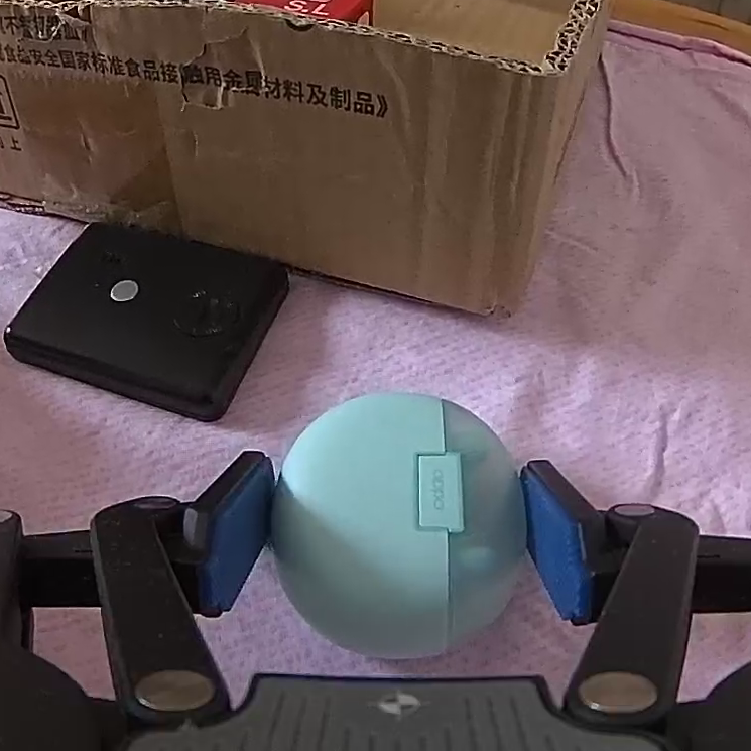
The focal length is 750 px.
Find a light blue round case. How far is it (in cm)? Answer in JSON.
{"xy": [398, 501], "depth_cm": 12.0}
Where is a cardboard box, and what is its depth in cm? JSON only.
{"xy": [392, 155], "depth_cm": 16.7}
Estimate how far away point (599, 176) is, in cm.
25.2
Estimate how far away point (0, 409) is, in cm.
17.2
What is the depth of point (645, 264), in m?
0.219
